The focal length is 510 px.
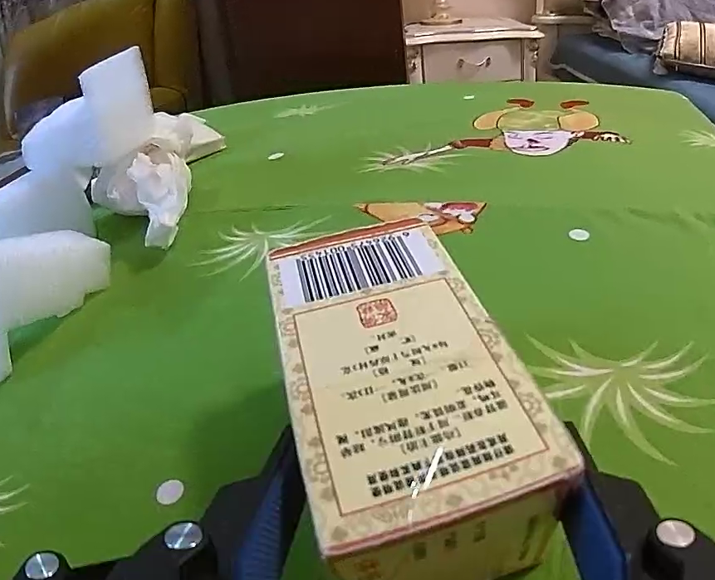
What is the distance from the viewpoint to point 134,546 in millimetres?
138

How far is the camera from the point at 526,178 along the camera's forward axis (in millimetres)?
289

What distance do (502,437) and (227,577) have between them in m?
0.06

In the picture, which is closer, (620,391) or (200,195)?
(620,391)

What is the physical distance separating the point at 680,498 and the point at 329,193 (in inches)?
10.04

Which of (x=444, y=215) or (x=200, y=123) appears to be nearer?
(x=444, y=215)

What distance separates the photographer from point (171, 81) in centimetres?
150.6

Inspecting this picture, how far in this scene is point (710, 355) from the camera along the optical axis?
0.15 metres

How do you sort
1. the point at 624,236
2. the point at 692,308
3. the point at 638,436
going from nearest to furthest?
the point at 638,436
the point at 692,308
the point at 624,236

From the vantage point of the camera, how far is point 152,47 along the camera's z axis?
144.2 cm

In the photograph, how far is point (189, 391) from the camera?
0.628 feet

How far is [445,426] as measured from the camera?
0.318 ft

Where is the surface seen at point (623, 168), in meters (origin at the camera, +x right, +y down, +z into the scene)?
(0.165, -0.079, 0.287)

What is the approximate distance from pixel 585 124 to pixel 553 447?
1.120ft

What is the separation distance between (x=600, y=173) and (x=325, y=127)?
0.24 metres

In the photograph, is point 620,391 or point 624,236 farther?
point 624,236

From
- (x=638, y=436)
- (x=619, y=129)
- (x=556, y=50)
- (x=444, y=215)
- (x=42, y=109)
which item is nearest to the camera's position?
(x=638, y=436)

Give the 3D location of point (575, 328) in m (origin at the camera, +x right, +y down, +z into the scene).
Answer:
(0.081, 0.014, 0.180)

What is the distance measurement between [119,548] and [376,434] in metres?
0.11

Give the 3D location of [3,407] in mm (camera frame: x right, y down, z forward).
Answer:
(-176, 54, 204)

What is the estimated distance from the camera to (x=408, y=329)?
0.12 meters

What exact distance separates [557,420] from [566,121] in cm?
34.0

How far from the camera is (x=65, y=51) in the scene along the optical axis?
55.40 inches
